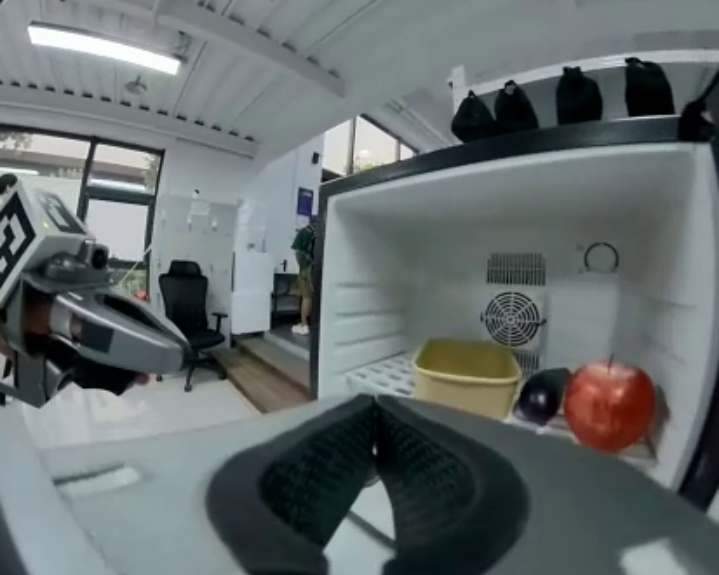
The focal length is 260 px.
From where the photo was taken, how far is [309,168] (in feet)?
14.061

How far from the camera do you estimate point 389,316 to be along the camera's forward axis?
0.429 m

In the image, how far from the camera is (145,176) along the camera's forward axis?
8.773ft

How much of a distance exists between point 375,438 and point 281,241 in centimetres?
401.4

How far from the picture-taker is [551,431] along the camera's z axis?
19.8cm

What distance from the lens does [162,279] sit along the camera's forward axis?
222.7 cm

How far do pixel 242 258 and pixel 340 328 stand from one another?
3.203 m

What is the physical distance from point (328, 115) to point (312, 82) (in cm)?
59.1

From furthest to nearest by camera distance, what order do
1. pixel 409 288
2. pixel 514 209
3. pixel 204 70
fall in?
pixel 204 70 → pixel 409 288 → pixel 514 209

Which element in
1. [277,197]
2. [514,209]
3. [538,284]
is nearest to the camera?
[514,209]

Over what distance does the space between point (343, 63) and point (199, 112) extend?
195.4cm

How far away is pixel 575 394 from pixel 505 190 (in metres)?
0.203

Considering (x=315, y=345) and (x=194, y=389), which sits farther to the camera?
(x=194, y=389)

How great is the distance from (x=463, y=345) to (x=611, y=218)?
0.899ft

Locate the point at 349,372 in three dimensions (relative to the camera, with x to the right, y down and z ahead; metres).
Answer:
(-0.015, 0.121, 0.372)

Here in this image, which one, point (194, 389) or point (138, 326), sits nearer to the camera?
point (138, 326)

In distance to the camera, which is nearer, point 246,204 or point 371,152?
point 246,204

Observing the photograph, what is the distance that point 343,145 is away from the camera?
4873 millimetres

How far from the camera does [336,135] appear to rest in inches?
186.17

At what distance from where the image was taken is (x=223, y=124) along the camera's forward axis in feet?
9.389

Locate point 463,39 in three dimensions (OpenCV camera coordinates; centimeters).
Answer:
(74.1, -179.4, 134.4)

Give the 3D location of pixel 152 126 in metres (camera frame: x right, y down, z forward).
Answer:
(-2.577, -1.900, 2.419)

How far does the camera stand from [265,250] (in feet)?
11.909
